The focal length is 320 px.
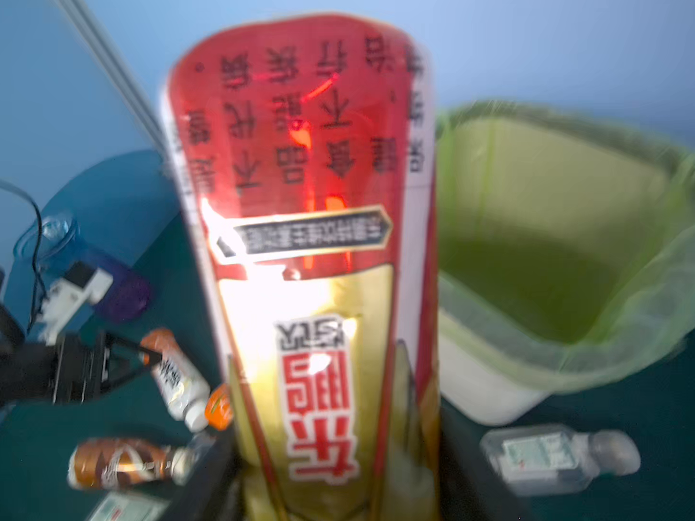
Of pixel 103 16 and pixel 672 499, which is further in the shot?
pixel 103 16

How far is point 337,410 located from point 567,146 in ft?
1.288

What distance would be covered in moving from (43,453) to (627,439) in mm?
850

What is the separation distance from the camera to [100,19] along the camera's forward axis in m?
0.586

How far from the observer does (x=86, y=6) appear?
1.875ft

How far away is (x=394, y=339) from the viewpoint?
6.8 centimetres

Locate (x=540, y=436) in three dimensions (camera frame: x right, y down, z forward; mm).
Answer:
(223, 190, 393)

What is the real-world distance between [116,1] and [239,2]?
27.2cm

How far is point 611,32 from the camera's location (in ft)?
1.138

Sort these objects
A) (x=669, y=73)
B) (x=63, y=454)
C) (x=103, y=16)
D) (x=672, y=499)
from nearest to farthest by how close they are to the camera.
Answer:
1. (x=669, y=73)
2. (x=672, y=499)
3. (x=63, y=454)
4. (x=103, y=16)

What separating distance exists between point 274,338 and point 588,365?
215 millimetres

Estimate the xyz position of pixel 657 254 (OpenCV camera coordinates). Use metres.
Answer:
(0.229, -0.005, 0.247)

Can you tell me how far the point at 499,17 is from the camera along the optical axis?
37.0 centimetres

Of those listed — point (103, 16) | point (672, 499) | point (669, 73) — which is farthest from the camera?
point (103, 16)

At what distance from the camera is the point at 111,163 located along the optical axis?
0.710 m

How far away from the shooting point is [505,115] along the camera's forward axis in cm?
37.2

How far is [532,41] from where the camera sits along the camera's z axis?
377 millimetres

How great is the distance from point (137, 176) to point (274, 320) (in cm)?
88.7

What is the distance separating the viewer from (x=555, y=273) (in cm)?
44.8

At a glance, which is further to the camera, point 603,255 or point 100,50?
point 100,50

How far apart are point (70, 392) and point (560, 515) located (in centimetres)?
54.9

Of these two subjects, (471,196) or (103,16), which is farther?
(103,16)

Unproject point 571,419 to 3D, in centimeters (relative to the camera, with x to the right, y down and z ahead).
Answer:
(29.4, 19.6, 44.8)
